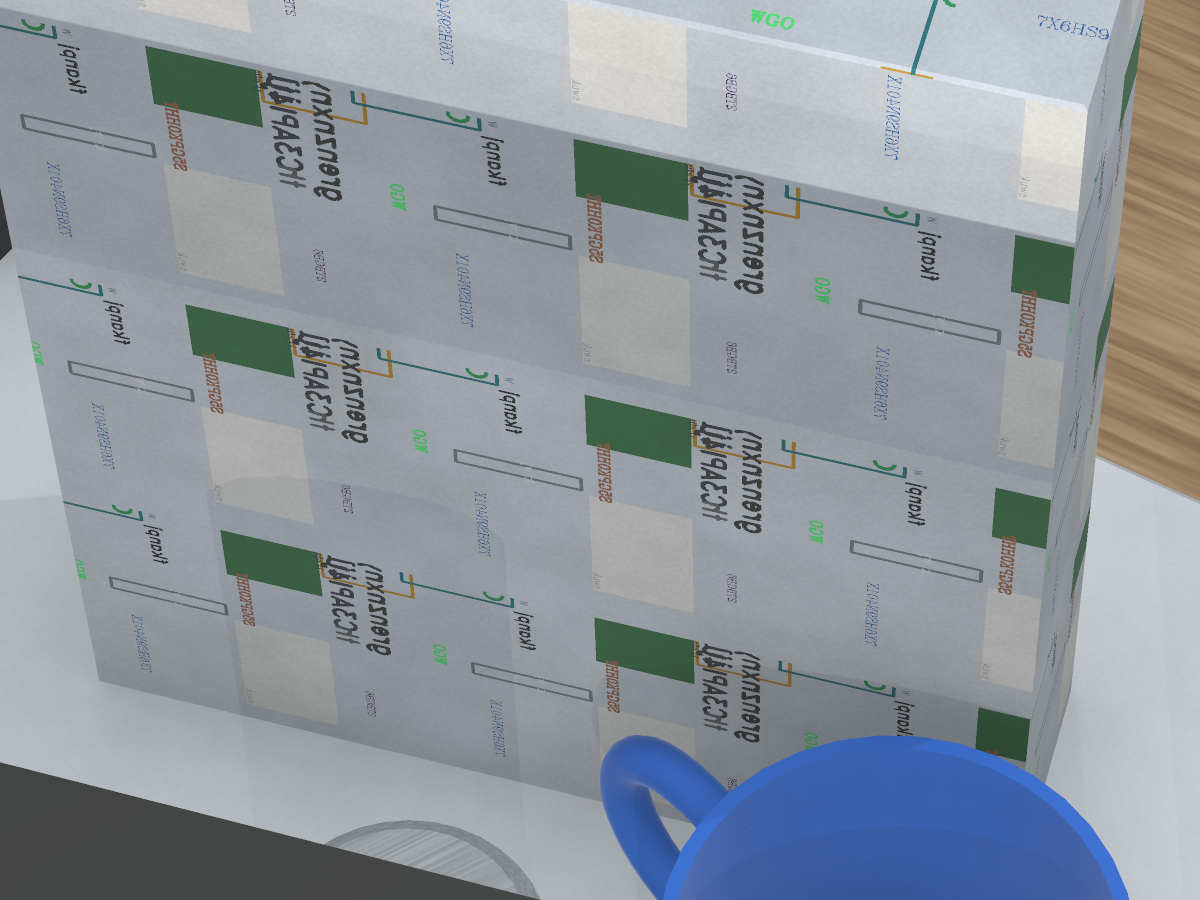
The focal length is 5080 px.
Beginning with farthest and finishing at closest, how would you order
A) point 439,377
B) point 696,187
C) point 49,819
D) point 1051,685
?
1. point 1051,685
2. point 439,377
3. point 696,187
4. point 49,819

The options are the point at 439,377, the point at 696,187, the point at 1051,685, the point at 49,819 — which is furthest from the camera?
the point at 1051,685

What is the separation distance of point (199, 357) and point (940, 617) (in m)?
0.152

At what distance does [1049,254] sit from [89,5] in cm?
17.5

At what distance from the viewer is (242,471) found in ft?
3.322

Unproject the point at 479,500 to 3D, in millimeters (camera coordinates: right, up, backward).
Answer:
(-24, -10, -996)

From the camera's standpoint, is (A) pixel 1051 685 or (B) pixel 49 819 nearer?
(B) pixel 49 819

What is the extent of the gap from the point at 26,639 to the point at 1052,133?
1.122 ft

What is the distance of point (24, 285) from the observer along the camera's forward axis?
3.211 ft

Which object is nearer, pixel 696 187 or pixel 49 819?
pixel 49 819

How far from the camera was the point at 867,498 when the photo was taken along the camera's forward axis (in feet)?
3.137

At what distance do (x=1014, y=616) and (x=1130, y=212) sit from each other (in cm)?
113.5

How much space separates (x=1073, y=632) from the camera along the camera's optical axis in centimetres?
106.5

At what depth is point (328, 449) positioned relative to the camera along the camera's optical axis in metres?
0.997

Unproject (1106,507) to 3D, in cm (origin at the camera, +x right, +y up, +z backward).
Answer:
(11.2, -1.3, -112.2)

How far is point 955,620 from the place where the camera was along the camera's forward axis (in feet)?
3.224

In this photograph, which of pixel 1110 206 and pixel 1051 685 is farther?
pixel 1051 685

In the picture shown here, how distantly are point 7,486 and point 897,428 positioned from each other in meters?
0.272

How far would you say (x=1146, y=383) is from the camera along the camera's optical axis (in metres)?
2.047

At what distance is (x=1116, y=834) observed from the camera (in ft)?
3.531

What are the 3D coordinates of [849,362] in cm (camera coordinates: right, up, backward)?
(4.5, 1.6, -92.1)

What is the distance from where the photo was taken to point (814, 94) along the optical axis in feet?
2.816

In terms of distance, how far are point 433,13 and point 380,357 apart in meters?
0.111
